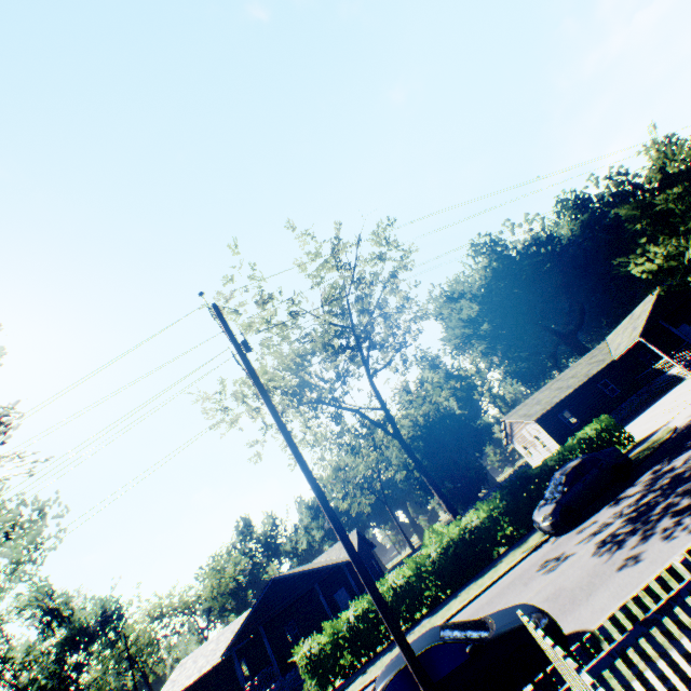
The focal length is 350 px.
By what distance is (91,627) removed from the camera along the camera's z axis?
67.4 metres

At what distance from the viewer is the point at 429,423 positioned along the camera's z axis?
188 feet

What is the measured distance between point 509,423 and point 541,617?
35.0 meters

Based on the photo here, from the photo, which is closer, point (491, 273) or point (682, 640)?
point (682, 640)

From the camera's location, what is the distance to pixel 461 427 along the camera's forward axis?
60.0 m

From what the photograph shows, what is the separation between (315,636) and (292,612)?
15459 mm

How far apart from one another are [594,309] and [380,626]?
206 feet

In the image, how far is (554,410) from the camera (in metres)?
32.9

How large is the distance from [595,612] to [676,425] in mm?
14092

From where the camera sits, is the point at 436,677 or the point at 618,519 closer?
the point at 436,677

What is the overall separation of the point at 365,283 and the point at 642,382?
94.8 ft

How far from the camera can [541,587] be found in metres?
10.6

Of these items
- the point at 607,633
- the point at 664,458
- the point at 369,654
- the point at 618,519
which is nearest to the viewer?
the point at 607,633

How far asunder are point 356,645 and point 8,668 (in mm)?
85874

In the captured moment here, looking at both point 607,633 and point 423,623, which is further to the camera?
point 423,623

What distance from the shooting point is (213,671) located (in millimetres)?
29312

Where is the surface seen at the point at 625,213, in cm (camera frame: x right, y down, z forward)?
(789, -372, 973)

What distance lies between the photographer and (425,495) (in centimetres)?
6094

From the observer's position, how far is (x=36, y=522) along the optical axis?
715 inches

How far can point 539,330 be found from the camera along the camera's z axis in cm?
6650

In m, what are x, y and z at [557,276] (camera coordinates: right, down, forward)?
(33.06, -10.68, 53.84)

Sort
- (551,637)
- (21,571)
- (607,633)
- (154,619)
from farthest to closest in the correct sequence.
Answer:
1. (154,619)
2. (21,571)
3. (551,637)
4. (607,633)

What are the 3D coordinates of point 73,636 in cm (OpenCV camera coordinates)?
(-5003, 5361, 6366)
